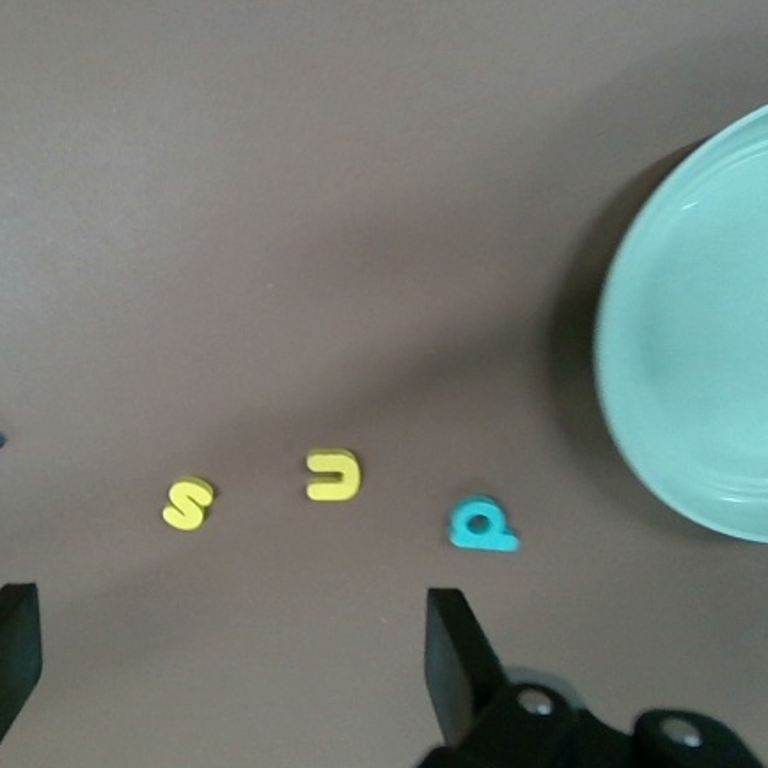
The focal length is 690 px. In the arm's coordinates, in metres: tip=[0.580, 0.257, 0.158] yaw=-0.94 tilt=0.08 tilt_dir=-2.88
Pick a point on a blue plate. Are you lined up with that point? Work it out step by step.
Blue plate: at (724, 304)
Spot straight below the gripper: (268, 415)
Error right in the image ≈ 0.207 m
Error up in the image ≈ 0.052 m
Image right, in the arm's axes = (cos(yaw), sin(yaw)) = (cos(-0.94), sin(-0.94)) = (0.590, -0.808)
Image up, in the arm's axes = (-sin(yaw), cos(yaw)) = (0.808, 0.590)
Move = error right × image right + error up × image up = 0.207 × (0.590, -0.808) + 0.052 × (0.808, 0.590) = (0.164, -0.137) m
Goal = tip + move = (0.580, 0.257) + (0.164, -0.137) = (0.744, 0.120) m
Distance to move = √(0.164² + (-0.137)²) = 0.214 m
Lined up (within 0.02 m)? 0.214 ≥ 0.02, so no
